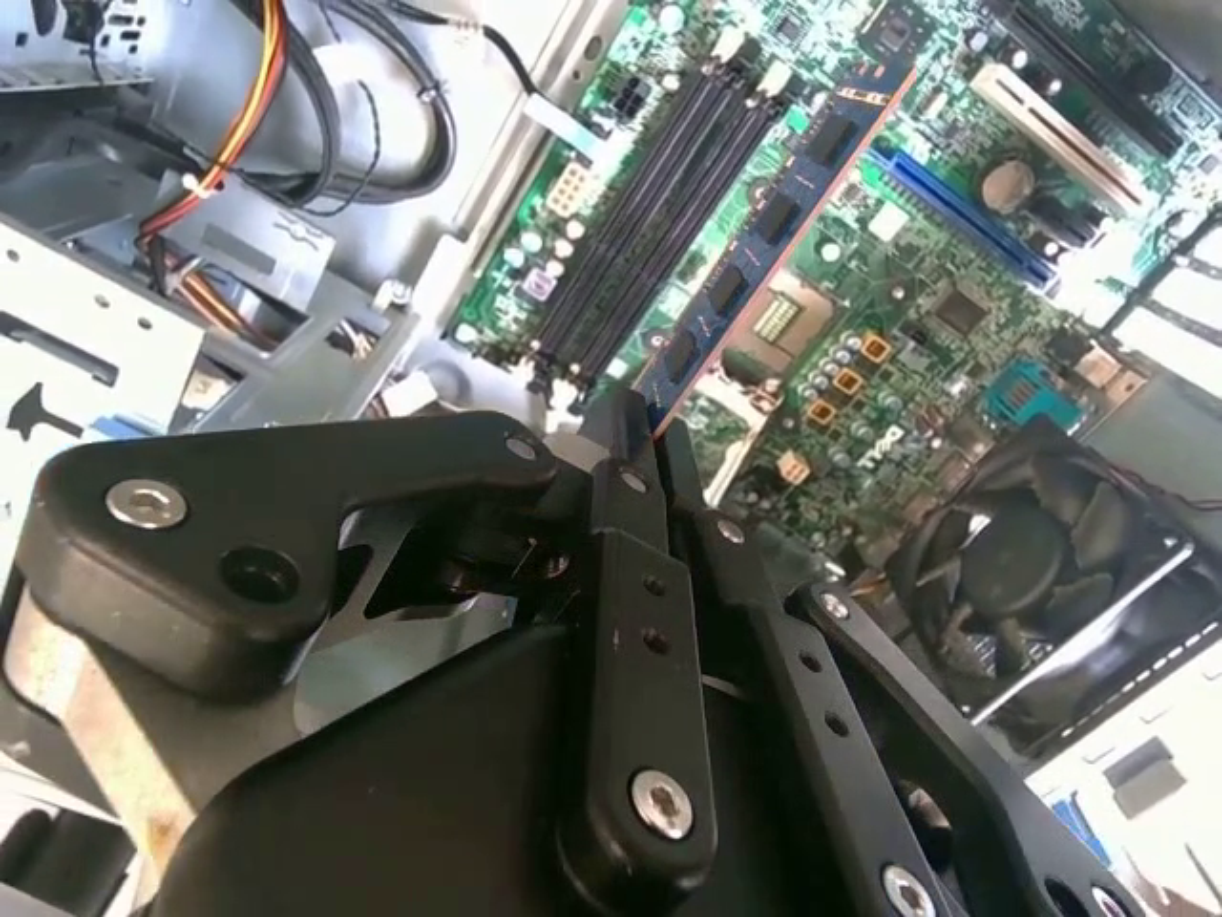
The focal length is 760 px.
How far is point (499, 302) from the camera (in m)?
0.33
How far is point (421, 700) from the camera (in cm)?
7.0
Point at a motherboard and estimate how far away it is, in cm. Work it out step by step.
Pixel: (1037, 161)
Opposite edges: (598, 72), (1137, 383)
Size in the image = √((1137 − 598)² + (383 − 72)²) = 622 px
True size ≈ 25.2 cm
Distance = focal length × true size ÷ size in the image = 760 × 25.2 ÷ 622 = 30.8 cm
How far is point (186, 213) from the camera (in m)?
0.26
